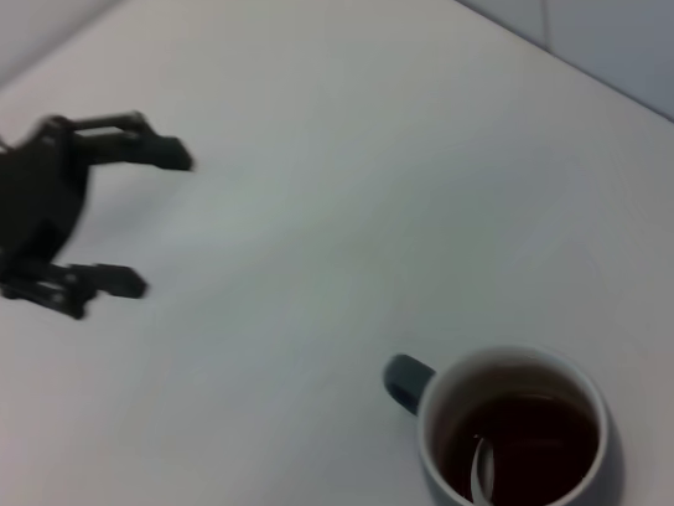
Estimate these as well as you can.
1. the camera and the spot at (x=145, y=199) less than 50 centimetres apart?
no
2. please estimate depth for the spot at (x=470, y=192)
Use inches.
Somewhere near 20 inches.
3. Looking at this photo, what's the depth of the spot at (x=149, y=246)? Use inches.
Roughly 22 inches.
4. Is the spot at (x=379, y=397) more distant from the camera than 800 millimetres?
no
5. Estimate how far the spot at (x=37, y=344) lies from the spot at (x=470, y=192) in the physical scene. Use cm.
Best guess: 32 centimetres.
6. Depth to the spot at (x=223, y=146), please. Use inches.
The depth is 23 inches.
